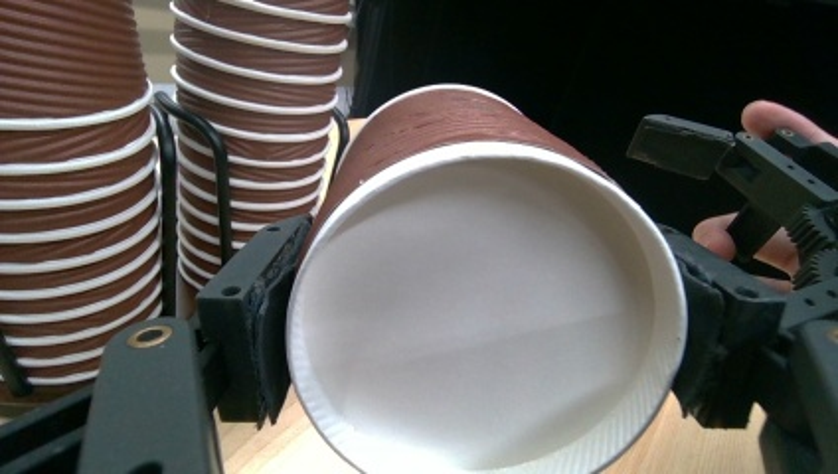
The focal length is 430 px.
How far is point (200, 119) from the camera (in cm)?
20.9
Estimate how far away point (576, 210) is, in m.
0.072
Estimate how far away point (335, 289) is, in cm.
7.6
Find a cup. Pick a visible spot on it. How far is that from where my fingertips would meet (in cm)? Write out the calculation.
Where the fingertips would meet: pixel (458, 261), depth ≈ 11.2 cm
Cup: pixel (487, 320), depth ≈ 7.7 cm
Ahead = object depth - fingertip depth = 7.7 - 11.2 = -3.5 cm
Right of the fingertips ≈ 0.2 cm
Down from the fingertips ≈ 0.9 cm
Total distance = √(ahead² + right² + down²) = √((-3.5)² + 0.2² + 0.9²) = 3.6 cm
